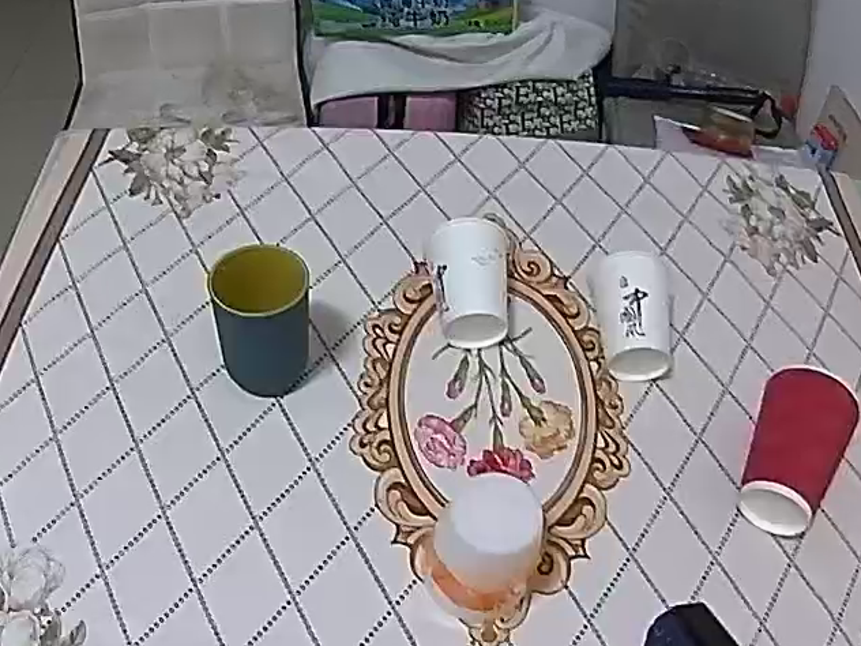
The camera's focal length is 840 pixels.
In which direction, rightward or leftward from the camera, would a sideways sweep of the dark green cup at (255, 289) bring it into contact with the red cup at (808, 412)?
rightward
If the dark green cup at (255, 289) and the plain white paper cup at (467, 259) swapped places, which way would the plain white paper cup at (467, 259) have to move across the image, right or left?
left
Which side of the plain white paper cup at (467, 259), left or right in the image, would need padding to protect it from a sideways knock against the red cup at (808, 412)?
right
